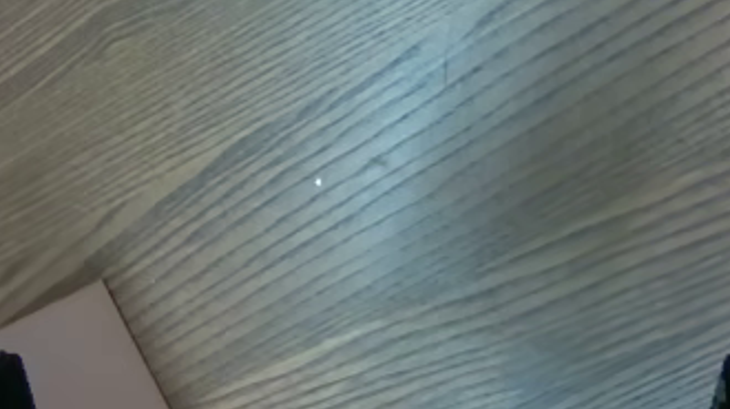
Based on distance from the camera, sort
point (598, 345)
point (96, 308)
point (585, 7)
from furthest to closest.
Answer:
point (96, 308) → point (598, 345) → point (585, 7)

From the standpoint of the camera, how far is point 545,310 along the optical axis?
1.242ft

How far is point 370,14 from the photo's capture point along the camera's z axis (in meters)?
0.37

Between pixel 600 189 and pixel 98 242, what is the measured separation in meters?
0.28

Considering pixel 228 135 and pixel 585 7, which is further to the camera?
pixel 228 135

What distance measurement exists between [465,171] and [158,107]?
174 millimetres

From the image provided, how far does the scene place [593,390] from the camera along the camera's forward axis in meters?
0.38

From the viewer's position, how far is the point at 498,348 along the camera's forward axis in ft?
1.27

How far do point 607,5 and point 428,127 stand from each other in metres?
0.11

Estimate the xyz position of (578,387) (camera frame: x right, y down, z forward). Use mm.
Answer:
(110, 94, 382)

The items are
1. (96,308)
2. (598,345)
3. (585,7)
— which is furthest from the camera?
(96,308)

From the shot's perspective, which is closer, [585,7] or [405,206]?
[585,7]

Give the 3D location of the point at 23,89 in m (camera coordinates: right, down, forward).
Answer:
(-0.199, -0.067, 0.411)

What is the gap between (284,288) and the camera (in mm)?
401

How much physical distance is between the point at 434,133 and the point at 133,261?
18.7cm

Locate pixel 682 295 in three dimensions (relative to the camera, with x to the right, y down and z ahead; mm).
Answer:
(159, 45, 365)

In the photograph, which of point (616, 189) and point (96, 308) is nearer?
point (616, 189)

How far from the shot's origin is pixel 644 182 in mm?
360

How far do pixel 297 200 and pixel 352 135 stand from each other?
4.7 centimetres

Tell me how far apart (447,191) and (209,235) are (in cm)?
13.5

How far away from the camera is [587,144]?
36.2 centimetres

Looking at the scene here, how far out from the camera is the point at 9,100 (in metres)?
0.41

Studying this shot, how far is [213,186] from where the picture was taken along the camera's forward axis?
0.40 metres
